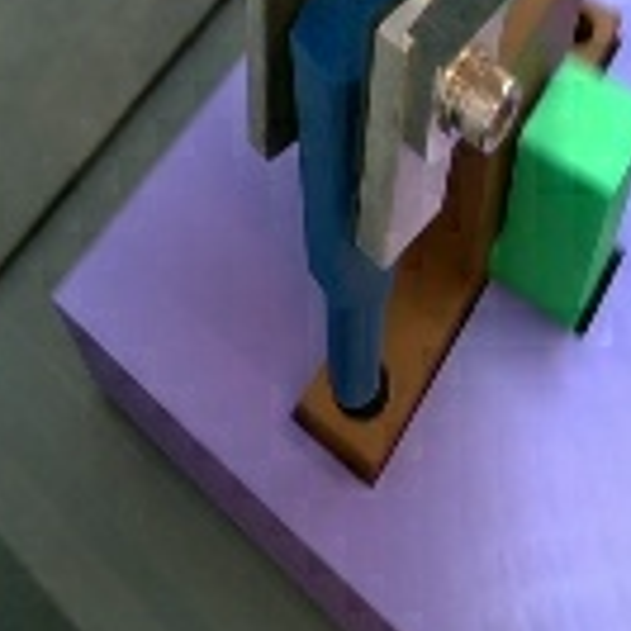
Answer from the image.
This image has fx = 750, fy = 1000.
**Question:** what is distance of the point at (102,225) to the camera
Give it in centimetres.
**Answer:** 36.3 cm.

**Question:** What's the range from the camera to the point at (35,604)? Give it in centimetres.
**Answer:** 27.3 cm.

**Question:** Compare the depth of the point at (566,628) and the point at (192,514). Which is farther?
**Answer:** The point at (192,514).

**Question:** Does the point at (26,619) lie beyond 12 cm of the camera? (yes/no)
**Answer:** Yes.

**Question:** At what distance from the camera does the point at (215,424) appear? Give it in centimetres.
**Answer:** 25.3 cm.

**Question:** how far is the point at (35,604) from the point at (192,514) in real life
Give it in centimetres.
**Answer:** 6.3 cm.

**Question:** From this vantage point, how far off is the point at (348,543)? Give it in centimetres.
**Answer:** 23.2 cm.

